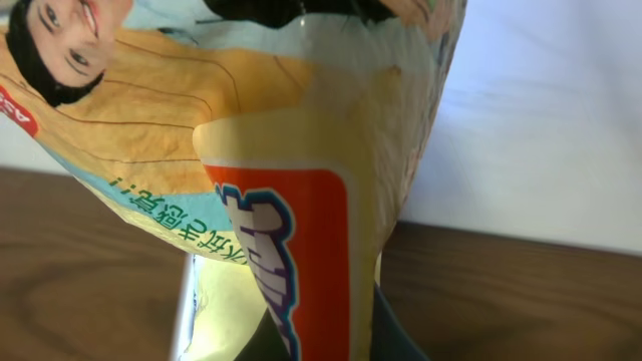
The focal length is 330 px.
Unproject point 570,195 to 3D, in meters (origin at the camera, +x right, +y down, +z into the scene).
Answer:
(0.242, 0.015, 0.310)

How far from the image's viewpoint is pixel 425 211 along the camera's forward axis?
0.291m

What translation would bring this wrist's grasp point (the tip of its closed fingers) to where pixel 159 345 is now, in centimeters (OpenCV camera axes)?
(-11.1, 8.2, 13.1)

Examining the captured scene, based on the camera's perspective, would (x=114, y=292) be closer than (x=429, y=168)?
Yes

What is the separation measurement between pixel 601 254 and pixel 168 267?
365 mm

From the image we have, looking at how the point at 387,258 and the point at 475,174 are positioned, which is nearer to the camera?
the point at 387,258

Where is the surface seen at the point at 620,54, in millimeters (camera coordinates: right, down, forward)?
(387, -159, 413)

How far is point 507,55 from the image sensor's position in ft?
1.345

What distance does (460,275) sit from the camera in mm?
264

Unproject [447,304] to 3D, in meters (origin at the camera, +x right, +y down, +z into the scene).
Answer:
(0.100, 0.097, 0.250)

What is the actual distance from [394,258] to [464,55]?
0.289 metres

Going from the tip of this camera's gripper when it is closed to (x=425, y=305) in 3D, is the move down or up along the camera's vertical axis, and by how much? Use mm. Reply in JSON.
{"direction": "down", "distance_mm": 62}

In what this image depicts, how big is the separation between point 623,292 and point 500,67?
0.883ft

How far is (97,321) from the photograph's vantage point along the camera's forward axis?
233 millimetres

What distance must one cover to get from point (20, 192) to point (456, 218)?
15.37 inches

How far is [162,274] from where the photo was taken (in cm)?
25.4

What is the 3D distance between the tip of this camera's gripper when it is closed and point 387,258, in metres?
0.186

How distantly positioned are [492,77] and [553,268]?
23.2 cm

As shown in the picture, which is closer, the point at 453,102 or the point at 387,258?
the point at 387,258

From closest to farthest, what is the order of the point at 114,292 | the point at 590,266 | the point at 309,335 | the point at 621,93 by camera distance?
the point at 309,335, the point at 114,292, the point at 590,266, the point at 621,93

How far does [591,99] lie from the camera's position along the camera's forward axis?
0.378 metres

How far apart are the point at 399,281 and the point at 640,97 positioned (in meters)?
0.383

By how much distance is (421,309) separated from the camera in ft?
0.812

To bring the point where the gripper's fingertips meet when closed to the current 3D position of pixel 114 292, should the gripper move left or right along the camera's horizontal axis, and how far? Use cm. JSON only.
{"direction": "left", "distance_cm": 15.4}

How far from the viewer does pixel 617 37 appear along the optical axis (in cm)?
42.5

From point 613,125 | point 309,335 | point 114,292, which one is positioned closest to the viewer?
point 309,335

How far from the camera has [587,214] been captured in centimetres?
29.9
